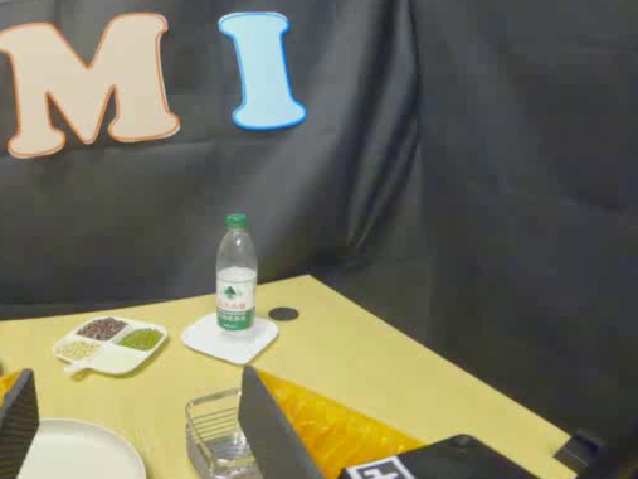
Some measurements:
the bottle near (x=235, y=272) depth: 59 cm.
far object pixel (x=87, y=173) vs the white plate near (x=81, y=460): Pixel (x=87, y=173).
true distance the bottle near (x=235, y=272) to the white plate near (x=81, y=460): 36 cm.
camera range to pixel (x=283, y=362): 58 cm.
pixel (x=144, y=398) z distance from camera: 47 cm.
